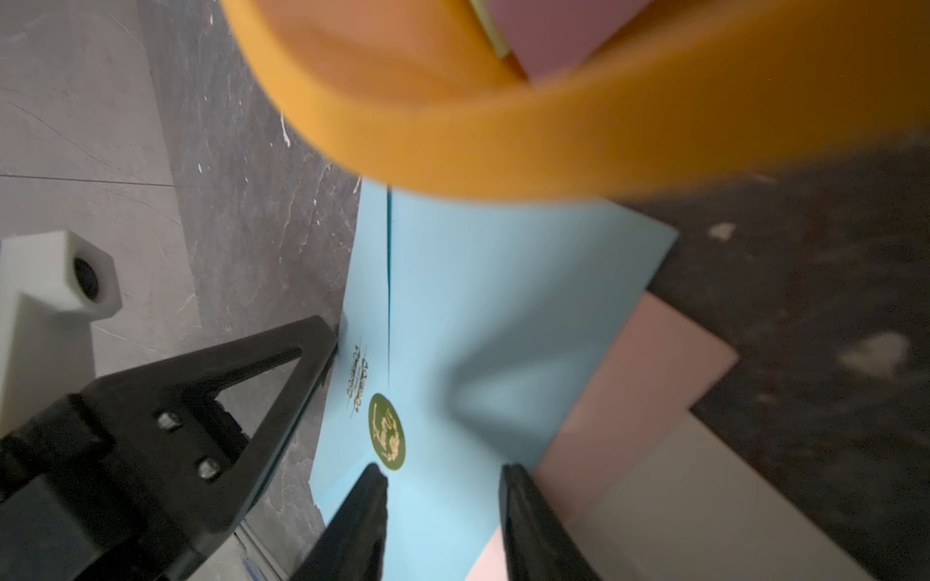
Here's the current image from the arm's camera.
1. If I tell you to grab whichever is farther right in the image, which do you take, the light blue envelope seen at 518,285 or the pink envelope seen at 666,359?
the pink envelope
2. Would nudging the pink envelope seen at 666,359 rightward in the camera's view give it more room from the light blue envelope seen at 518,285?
yes
